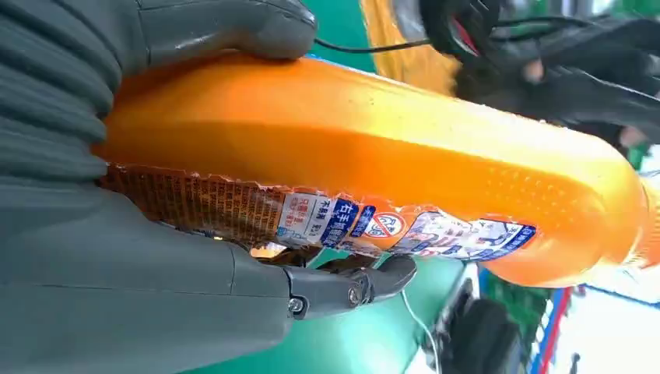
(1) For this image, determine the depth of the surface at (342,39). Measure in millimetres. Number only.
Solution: 426
